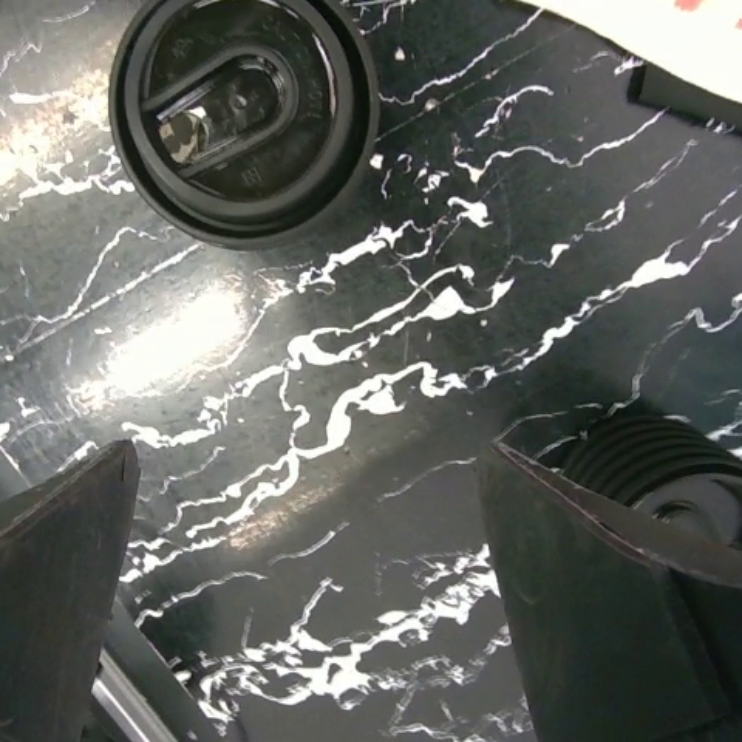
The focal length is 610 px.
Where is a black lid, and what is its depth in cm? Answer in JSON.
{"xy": [246, 99], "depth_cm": 19.0}
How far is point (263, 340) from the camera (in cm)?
32.3
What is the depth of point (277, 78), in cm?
18.8
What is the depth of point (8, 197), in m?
0.30
